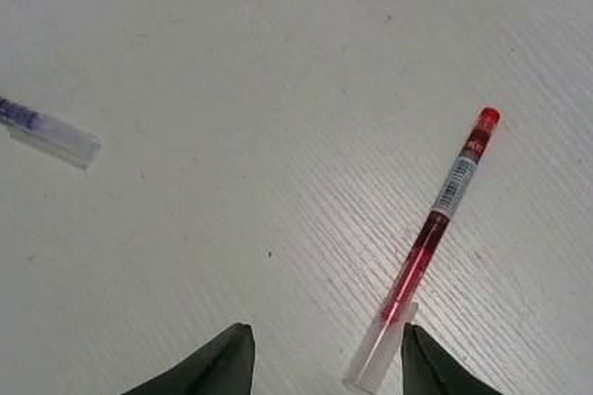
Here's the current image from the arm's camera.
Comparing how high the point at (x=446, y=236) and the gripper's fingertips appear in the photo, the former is higher.
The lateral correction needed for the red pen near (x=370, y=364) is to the right.
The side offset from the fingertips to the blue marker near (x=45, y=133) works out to 139 mm left.
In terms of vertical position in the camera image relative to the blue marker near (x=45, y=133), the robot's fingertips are further down.
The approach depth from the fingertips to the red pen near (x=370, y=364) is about 40 mm.
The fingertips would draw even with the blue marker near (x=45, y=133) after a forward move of 135 mm.
